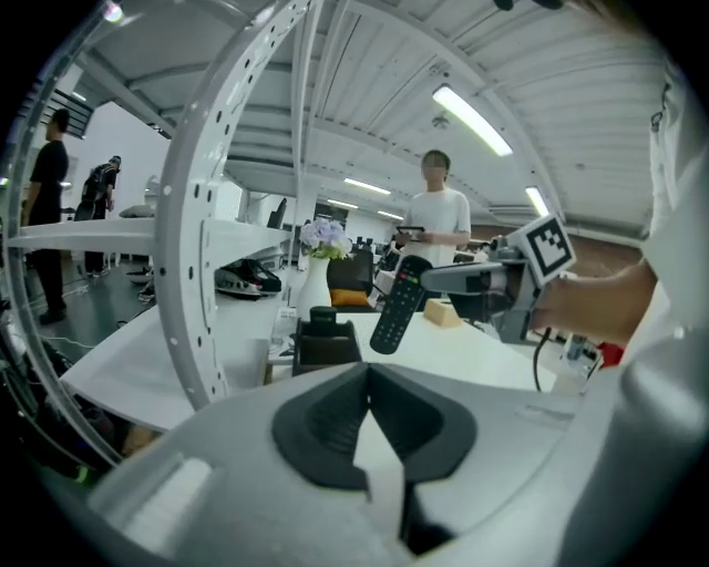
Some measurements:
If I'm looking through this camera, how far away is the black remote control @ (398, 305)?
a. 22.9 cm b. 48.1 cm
a. 22.9 cm
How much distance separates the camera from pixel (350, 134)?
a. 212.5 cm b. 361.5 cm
a. 212.5 cm
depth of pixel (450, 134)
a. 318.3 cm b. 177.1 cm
b. 177.1 cm
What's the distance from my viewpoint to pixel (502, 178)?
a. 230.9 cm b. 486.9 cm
a. 230.9 cm
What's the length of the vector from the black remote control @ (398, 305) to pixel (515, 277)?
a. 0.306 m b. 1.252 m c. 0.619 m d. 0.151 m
d. 0.151 m
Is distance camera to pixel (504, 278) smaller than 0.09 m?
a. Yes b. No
b. No
